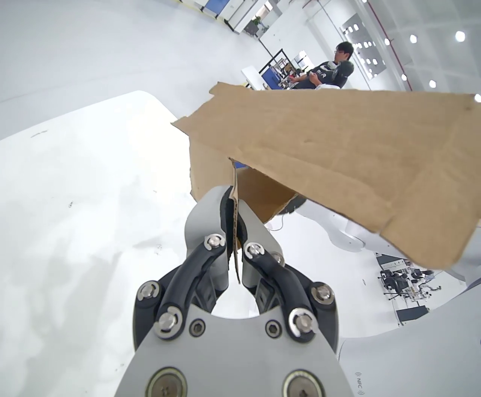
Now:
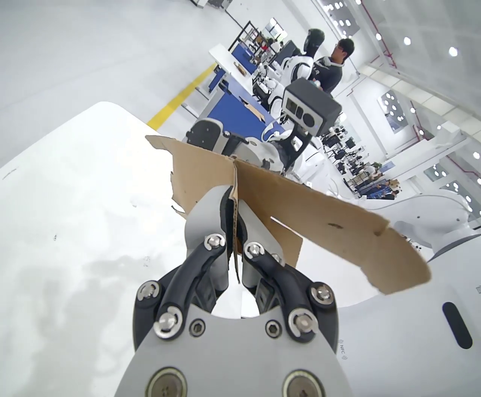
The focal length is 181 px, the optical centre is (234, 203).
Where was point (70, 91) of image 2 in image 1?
[107, 87]
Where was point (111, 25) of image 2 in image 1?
[154, 36]
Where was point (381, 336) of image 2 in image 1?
[406, 371]
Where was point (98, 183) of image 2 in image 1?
[123, 163]
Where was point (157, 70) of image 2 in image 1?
[190, 82]
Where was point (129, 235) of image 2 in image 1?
[144, 219]
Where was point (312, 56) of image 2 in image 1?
[339, 86]
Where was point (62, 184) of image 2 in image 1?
[89, 156]
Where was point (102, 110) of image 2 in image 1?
[139, 98]
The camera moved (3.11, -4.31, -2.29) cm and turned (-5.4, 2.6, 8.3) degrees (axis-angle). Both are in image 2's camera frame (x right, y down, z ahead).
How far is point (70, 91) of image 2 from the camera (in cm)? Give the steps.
Match in image 1: (107, 87)
Lens distortion: too large to triangulate
Estimated depth ≈ 122.6 cm
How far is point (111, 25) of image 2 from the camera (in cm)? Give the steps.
Match in image 1: (154, 36)
Lens distortion: too large to triangulate
Estimated depth ≈ 194.9 cm
